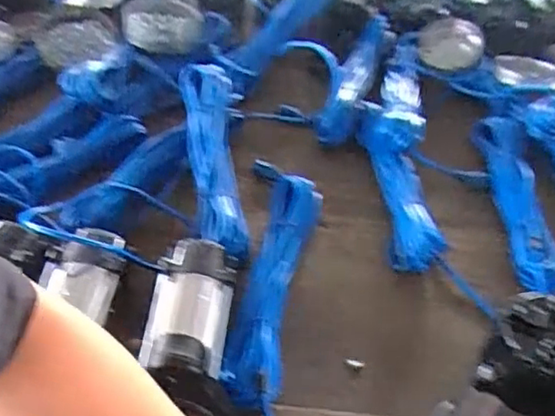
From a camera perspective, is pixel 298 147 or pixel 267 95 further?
pixel 267 95

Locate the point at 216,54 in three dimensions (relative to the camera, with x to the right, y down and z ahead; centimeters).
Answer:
(-11.2, -27.5, 115.5)

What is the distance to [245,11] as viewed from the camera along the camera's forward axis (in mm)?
1415

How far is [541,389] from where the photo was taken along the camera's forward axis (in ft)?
1.626

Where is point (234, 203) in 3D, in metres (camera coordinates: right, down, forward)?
(-0.062, -0.004, 0.882)

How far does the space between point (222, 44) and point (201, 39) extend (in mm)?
47

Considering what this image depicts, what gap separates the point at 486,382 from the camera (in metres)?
0.512

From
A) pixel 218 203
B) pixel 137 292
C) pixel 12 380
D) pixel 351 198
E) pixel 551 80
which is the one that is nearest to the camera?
pixel 12 380

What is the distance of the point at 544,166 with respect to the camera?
3.370 feet

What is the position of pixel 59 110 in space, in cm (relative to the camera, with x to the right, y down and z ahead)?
(-36.4, -15.9, 104.6)

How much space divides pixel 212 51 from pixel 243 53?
0.228 feet

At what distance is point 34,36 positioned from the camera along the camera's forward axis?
45.79 inches

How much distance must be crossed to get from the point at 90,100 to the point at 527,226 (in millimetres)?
699

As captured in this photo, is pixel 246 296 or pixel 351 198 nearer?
pixel 246 296

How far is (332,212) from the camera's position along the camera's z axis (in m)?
0.958

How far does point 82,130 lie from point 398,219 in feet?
1.796

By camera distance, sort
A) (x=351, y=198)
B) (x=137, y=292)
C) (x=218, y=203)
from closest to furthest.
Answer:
(x=137, y=292), (x=218, y=203), (x=351, y=198)

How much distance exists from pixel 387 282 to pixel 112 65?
2.038 feet

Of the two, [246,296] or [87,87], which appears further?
[87,87]

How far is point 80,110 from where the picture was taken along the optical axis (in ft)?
3.390

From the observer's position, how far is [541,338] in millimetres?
484

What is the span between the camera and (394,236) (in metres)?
0.899

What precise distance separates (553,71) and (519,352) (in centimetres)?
76.6
